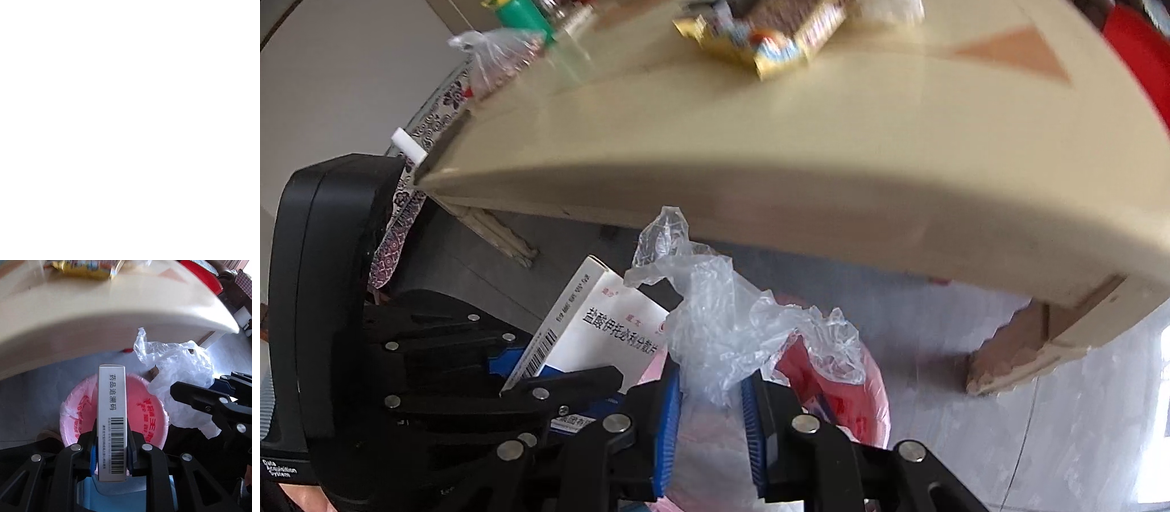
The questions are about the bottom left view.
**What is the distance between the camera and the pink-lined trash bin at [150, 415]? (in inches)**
14.4

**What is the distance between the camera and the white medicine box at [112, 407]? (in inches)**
3.4

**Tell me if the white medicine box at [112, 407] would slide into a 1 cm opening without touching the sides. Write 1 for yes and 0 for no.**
0

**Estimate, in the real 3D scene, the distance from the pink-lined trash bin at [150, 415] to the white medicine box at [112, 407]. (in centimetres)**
30.6

